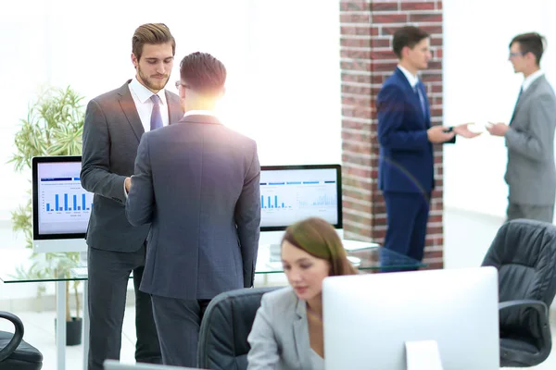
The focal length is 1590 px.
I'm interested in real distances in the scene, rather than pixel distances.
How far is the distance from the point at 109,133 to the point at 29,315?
4.12 m

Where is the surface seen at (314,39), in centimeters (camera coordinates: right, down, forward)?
(24, -96, 1043)

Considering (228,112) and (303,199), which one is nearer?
(303,199)

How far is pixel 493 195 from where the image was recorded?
1025 centimetres

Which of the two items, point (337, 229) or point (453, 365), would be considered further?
point (337, 229)

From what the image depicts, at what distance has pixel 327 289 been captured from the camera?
3.29 metres

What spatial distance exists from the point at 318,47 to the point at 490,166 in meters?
1.37

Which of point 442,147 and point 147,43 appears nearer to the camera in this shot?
point 147,43

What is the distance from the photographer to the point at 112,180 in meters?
5.79

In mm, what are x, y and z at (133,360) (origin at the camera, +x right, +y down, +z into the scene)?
(-749, 912, 8252)

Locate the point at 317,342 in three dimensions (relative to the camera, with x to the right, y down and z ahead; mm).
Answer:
(98, 393, 3951)

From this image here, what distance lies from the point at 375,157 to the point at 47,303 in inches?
90.6

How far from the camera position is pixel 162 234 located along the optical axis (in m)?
5.13

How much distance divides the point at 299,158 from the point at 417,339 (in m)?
7.18

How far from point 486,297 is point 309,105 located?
7.04 m

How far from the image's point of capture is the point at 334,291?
3.27 meters

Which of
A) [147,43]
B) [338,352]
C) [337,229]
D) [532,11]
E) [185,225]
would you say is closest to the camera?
[338,352]

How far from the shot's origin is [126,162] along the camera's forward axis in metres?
6.00

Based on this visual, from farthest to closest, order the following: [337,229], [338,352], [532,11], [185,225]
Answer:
1. [532,11]
2. [337,229]
3. [185,225]
4. [338,352]

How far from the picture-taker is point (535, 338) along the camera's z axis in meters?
6.64

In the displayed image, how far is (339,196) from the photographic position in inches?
291

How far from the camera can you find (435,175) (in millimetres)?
10407

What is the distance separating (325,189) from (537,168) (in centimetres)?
280
